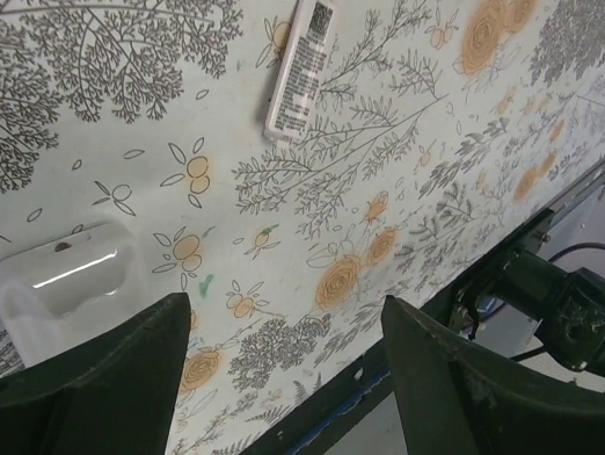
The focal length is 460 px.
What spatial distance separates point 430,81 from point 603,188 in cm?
55.7

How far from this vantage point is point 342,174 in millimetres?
246

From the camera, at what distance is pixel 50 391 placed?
69mm

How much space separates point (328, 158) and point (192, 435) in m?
0.183

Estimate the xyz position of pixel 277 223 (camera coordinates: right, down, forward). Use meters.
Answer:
(-0.013, -0.002, 0.229)

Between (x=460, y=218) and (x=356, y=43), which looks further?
(x=460, y=218)

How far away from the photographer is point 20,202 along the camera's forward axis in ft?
0.459

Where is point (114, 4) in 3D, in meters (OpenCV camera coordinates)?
(-0.055, -0.065, 0.134)

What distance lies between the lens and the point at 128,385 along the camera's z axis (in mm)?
92

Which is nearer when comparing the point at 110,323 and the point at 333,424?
the point at 110,323

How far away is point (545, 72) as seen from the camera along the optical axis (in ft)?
1.177

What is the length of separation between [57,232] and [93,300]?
0.026m

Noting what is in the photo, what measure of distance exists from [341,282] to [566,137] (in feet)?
1.048

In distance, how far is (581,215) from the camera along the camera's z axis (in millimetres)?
675

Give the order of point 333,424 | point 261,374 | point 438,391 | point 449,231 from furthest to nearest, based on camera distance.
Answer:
point 333,424
point 449,231
point 261,374
point 438,391

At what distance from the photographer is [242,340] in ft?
0.836

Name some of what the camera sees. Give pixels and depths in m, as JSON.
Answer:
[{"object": "white cover", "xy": [299, 66], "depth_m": 0.185}]

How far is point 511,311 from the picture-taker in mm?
675
